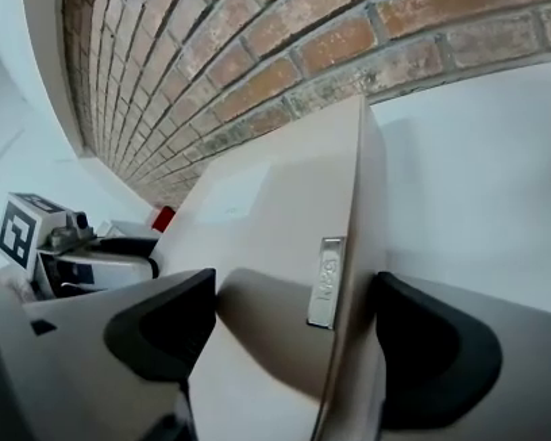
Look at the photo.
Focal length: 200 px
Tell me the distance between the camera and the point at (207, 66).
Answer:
0.302 m.
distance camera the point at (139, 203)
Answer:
2.071 m.
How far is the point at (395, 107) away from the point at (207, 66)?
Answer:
0.331 m.
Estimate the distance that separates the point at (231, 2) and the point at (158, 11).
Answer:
0.172 m.
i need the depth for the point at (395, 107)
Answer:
0.211 m.
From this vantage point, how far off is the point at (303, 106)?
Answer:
0.297 m.
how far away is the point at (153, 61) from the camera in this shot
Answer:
0.338 m.
